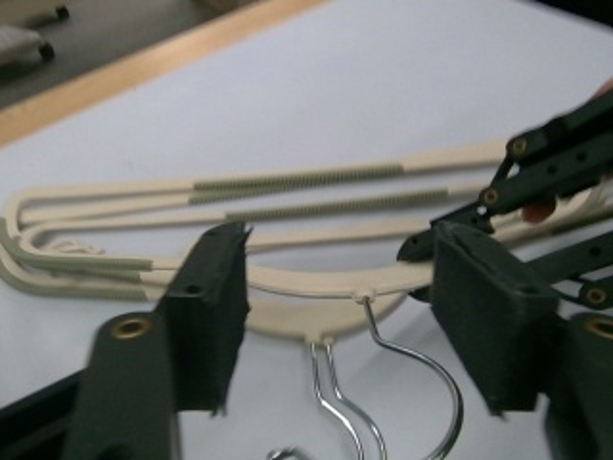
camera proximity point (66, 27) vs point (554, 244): Point (554, 244).
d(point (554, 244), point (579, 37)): 10.4 in.
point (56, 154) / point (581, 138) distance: 14.1 in.
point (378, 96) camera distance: 14.3 in.
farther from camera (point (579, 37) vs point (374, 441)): Point (579, 37).
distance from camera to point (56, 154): 13.2 in.
